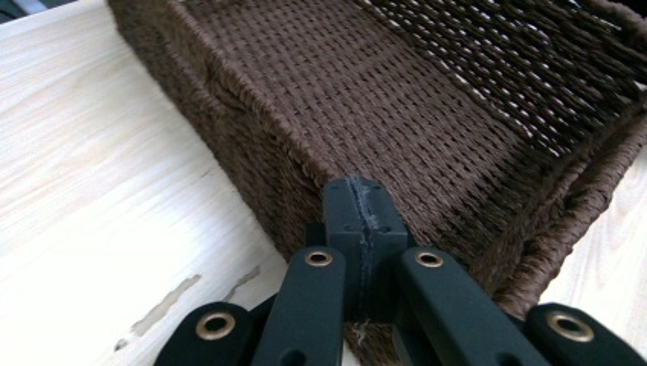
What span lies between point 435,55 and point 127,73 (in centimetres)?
29.1

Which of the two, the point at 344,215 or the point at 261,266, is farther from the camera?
the point at 261,266

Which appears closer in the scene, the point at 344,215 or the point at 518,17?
the point at 344,215

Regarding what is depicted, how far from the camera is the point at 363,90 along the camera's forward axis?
29.7cm

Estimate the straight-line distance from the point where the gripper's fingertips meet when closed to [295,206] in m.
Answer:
0.062

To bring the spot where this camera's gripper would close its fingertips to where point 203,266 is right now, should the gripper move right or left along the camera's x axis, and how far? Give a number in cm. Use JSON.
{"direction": "left", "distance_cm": 8.6}

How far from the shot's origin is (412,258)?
7.3 cm

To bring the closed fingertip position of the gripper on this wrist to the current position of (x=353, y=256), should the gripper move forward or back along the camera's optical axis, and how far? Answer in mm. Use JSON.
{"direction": "back", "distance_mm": 32}

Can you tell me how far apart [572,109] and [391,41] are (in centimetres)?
17.2

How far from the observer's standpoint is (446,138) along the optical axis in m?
0.279

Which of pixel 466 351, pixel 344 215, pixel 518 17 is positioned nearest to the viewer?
pixel 466 351

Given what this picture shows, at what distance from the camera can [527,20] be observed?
0.256m

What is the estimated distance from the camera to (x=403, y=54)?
32.8cm

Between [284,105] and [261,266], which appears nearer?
[261,266]

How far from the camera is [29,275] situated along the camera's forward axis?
7.67 inches

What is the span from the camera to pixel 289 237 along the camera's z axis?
19.5 cm

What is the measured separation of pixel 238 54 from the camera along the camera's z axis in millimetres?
305

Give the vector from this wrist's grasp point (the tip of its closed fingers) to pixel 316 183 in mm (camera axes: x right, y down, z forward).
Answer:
(-13, -6, 16)

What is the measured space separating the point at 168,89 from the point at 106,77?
0.070 metres

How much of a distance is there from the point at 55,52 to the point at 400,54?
0.322 m

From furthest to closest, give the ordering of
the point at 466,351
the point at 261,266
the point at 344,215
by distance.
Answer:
1. the point at 261,266
2. the point at 344,215
3. the point at 466,351

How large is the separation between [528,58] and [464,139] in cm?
8.0

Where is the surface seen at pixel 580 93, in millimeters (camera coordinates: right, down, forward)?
(197, -68, 249)

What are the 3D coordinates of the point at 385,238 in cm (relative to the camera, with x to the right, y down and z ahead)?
(1.5, 1.3, 7.9)

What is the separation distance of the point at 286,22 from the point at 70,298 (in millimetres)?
293

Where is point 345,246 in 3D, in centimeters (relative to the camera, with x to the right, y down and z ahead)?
(0.6, 1.5, 8.0)

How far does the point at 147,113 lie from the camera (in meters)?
0.273
